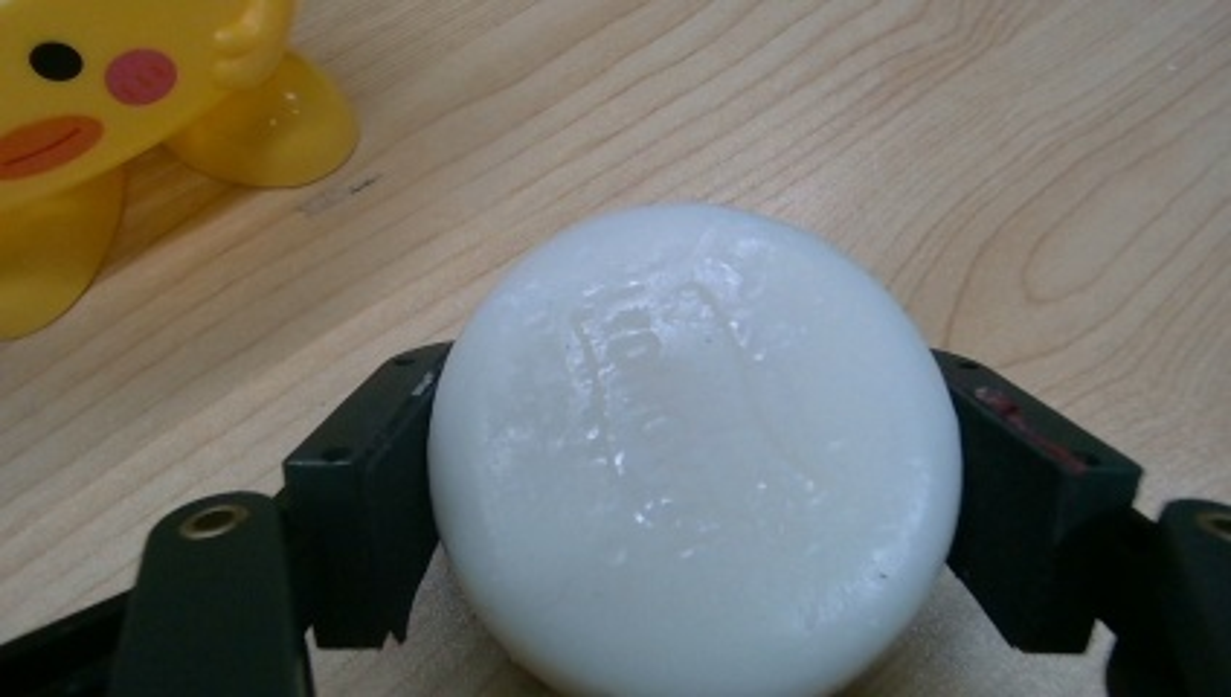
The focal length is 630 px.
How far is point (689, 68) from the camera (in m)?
0.146
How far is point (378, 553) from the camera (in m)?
0.066
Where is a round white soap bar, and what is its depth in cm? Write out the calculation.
Pixel: (695, 451)
Opposite edges: (431, 451), (956, 451)
Size in pixels = 956 - 431 = 525 px
Actual size: about 5.7 cm
Depth = focal length * actual size / size in pixels = 630 * 5.7 / 525 = 6.8 cm
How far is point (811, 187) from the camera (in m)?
0.129
